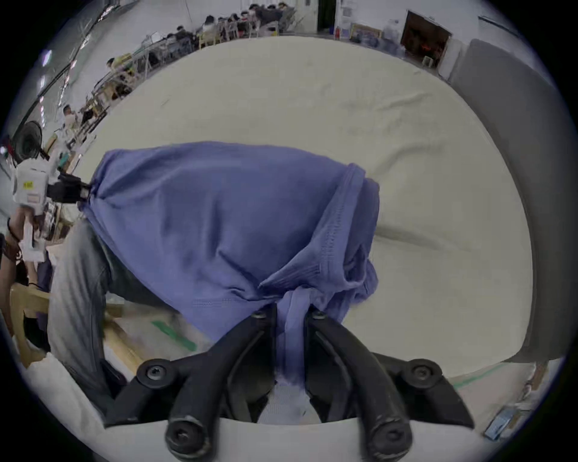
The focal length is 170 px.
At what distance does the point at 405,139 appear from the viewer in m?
0.207

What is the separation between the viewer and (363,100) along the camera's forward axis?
24.8 centimetres

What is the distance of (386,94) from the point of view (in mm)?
266

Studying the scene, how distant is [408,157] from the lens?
0.636ft

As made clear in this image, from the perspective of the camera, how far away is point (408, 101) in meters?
0.263

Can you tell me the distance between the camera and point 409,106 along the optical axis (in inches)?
10.02

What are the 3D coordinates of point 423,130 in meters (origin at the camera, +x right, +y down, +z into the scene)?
(0.257, -0.193, 0.221)

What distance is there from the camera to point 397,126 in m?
0.219

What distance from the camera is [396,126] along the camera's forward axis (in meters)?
0.219

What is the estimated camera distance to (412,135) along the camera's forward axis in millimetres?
212
